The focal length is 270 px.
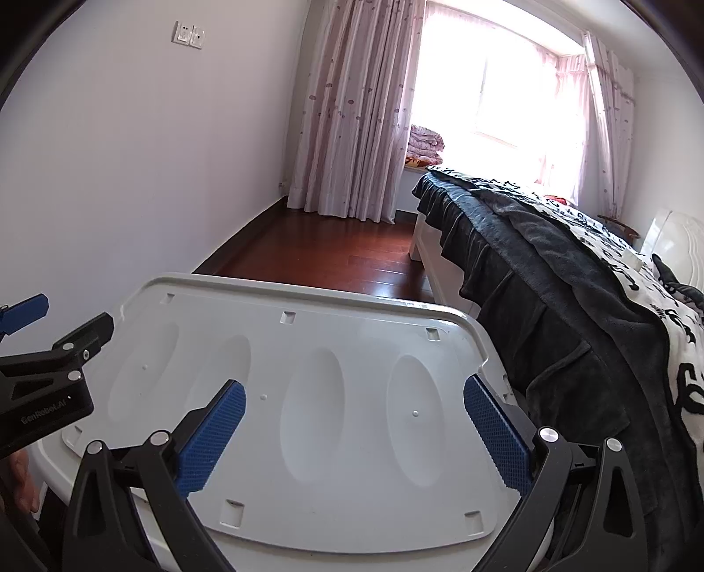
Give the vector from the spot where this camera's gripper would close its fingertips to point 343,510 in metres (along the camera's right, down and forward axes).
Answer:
(-0.011, 0.148, 0.063)

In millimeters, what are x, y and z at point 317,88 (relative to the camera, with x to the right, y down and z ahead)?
(-259, -1499, 1411)

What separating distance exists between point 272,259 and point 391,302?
1.023 m

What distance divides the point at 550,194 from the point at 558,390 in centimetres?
273.4

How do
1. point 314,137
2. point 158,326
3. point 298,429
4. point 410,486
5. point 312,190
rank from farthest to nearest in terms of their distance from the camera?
point 312,190, point 314,137, point 158,326, point 298,429, point 410,486

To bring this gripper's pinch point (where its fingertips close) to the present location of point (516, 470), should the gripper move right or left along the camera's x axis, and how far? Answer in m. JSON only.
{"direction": "right", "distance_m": 0.047}

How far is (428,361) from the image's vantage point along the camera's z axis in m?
0.368

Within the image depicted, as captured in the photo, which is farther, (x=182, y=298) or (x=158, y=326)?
(x=182, y=298)

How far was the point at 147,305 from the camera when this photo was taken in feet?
1.199

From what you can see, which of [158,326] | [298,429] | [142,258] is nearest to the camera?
[298,429]

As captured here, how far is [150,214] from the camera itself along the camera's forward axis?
0.619 m

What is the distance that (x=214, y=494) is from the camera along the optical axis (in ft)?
0.587

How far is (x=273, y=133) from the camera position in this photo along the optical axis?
1403 mm

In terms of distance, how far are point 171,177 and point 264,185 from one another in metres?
0.918

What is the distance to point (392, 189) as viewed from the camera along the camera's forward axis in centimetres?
183.7

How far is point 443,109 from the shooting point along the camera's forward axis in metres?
1.770

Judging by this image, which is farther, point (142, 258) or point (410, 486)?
point (142, 258)

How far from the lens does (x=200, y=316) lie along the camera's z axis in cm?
37.2

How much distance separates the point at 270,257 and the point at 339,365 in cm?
113.4

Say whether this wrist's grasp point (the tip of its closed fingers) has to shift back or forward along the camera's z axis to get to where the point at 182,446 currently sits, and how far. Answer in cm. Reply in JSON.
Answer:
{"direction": "back", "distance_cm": 7.0}

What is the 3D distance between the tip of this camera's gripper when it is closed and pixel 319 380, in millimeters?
203

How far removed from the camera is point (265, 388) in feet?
0.974

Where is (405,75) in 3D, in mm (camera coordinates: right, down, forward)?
(342, -1558, 1321)

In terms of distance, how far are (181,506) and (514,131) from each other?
9.885 ft

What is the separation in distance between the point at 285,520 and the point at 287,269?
3.893 feet

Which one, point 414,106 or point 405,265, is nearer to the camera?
point 405,265

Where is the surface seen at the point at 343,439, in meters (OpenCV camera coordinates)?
(-0.011, 0.140, 0.258)
